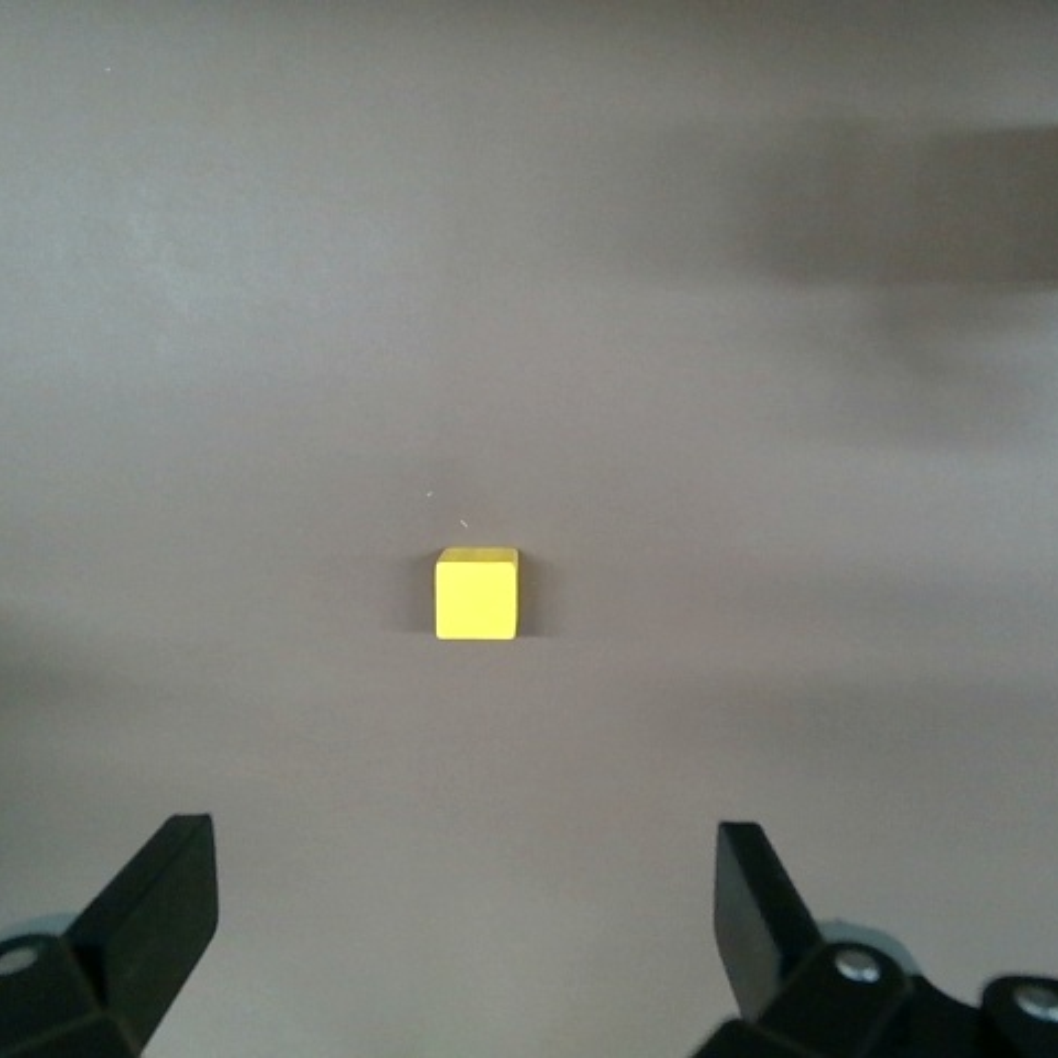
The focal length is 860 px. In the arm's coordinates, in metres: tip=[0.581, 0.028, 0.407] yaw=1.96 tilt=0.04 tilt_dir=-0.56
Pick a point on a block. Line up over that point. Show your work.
Block: at (477, 596)
Spot straight below the gripper: (529, 534)
Gap right in the picture ≈ -0.032 m
Gap up in the picture ≈ -0.031 m
Picture right, in the arm's axes = (cos(yaw), sin(yaw)) = (cos(1.96), sin(1.96)) = (-0.379, 0.925)
Picture up, in the arm's axes = (-sin(yaw), cos(yaw)) = (-0.925, -0.379)
Move = gap right × picture right + gap up × picture up = -0.032 × (-0.379, 0.925) + (-0.031) × (-0.925, -0.379) = (0.041, -0.018) m
Target = tip + move = (0.581, 0.028) + (0.041, -0.018) = (0.622, 0.010) m
Distance to move = √(0.041² + (-0.018)²) = 0.045 m
Lined up already (within 0.02 m)? 0.045 ≥ 0.02, so no
